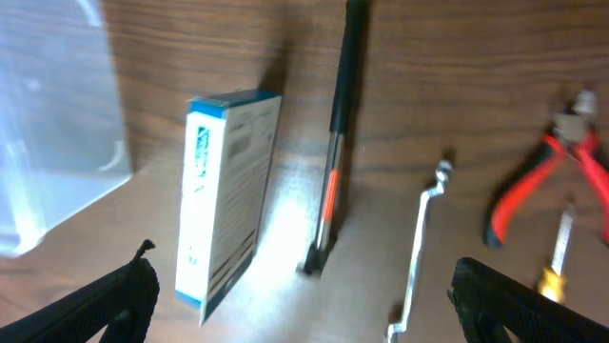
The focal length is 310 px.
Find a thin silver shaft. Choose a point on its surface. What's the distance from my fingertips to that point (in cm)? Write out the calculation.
Where the fingertips would meet: at (300, 283), depth ≈ 9.5 cm
Thin silver shaft: at (569, 211), depth ≈ 20.2 cm
Forward = object depth − fingertip depth = 20.2 − 9.5 = 10.7 cm
Right of the fingertips ≈ 17.7 cm
Down from the fingertips ≈ -0.8 cm
Distance = √(forward² + right² + down²) = √(10.7² + 17.7² + (-0.8)²) = 20.7 cm
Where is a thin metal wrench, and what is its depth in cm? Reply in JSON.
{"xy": [396, 328], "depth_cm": 26.1}
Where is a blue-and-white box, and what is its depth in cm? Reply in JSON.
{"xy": [231, 119], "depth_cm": 15.8}
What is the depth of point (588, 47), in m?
0.172
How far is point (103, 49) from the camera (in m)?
0.240
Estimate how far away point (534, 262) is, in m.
0.219
